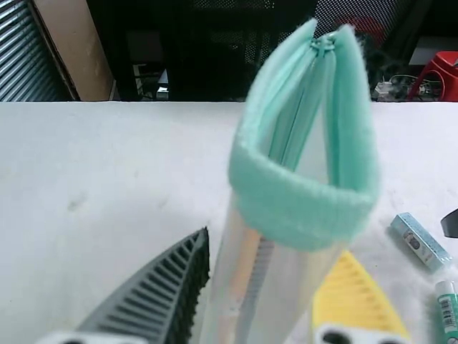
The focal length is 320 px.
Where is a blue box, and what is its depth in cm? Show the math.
Location: (421, 242)
Endpoints: (411, 249), (429, 233)
Span in the image = √((429 − 411)² + (249 − 233)²) = 24 px
True span ≈ 2.1 cm
Depth = focal length × true span / span in the image = 320 × 2.1 / 24 = 28.0 cm
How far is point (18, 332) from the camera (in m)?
0.233
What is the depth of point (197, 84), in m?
0.646
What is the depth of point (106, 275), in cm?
27.1
